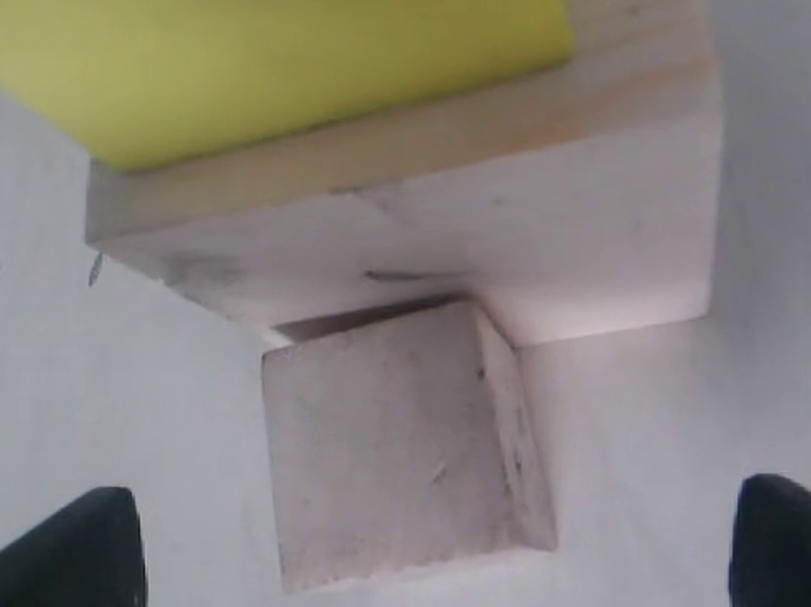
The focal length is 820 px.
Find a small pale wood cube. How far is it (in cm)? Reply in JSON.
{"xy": [406, 469], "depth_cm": 13.0}
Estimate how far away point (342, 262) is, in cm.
12.2
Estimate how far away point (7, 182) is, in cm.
23.1
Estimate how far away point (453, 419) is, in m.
0.130
